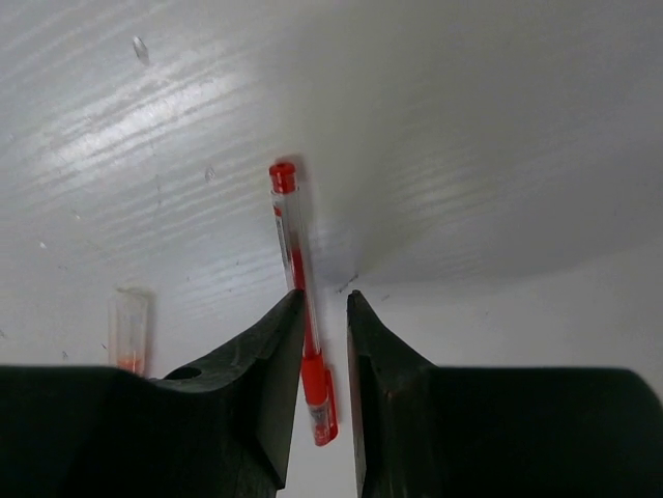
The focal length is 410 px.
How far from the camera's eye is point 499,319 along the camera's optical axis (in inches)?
6.78

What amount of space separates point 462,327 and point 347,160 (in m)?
0.091

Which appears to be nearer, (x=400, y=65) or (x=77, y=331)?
(x=400, y=65)

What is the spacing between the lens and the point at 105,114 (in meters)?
0.121

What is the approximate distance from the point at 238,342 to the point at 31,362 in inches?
5.70

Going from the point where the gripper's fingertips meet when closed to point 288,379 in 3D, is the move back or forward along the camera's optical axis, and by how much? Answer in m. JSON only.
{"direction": "back", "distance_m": 0.026}

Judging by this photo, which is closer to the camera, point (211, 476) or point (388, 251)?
point (211, 476)

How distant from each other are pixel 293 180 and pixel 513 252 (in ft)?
0.285

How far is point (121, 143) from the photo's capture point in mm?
126

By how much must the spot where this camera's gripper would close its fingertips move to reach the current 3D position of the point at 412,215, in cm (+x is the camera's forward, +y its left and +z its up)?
(-0.6, -3.1, 3.0)

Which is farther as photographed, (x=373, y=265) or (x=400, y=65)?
(x=373, y=265)

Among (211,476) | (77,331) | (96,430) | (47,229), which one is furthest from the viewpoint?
(77,331)

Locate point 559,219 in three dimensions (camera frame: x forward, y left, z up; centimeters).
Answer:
(14.6, -7.9, 1.0)

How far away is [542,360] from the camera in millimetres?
188

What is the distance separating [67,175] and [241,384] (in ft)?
0.346

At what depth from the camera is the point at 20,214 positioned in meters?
0.138

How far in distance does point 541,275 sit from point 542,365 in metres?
0.056

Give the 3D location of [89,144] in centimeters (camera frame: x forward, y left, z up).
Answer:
(12.5, 7.8, 3.2)

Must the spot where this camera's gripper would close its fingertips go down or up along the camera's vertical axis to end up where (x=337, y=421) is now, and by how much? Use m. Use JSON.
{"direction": "down", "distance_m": 0.071}

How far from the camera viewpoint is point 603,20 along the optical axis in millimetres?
111

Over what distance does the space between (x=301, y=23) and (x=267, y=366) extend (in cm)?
8.9

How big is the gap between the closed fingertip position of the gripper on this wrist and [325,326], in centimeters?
2.7

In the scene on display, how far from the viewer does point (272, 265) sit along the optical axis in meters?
0.153

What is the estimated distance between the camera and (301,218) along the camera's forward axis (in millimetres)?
142

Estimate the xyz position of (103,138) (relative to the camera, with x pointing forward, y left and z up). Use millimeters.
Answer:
(124, 73, 33)

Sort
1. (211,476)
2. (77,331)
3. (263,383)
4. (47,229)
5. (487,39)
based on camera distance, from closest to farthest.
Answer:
(211,476)
(263,383)
(487,39)
(47,229)
(77,331)

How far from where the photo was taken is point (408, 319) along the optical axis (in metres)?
0.171
